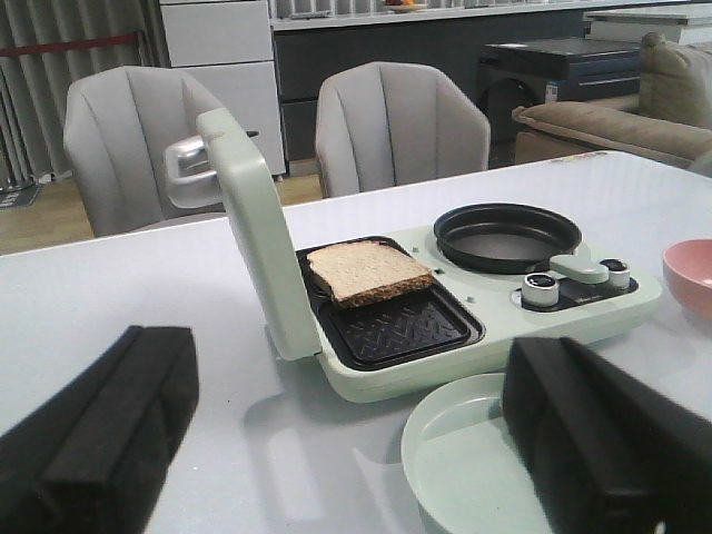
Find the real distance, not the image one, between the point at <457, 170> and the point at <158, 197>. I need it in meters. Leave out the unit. 0.918
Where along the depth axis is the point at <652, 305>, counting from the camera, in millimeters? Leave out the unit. 527
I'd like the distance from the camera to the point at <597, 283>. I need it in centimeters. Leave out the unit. 54.3
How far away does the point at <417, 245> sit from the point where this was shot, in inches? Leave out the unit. 25.6
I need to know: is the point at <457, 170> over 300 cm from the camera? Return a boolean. False
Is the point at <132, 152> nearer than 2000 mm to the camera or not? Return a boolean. True
